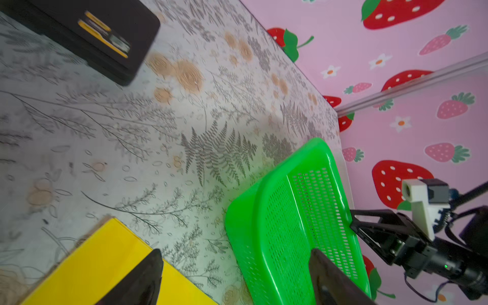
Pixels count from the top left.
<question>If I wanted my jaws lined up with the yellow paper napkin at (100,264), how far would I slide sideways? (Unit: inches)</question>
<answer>left: 4.8 in</answer>
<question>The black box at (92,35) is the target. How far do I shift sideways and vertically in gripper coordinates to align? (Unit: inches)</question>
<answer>left: 4.9 in, up: 4.4 in</answer>
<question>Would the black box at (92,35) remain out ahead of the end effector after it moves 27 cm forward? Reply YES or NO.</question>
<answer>NO</answer>
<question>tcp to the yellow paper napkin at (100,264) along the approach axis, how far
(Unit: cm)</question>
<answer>approx. 3.7 cm</answer>
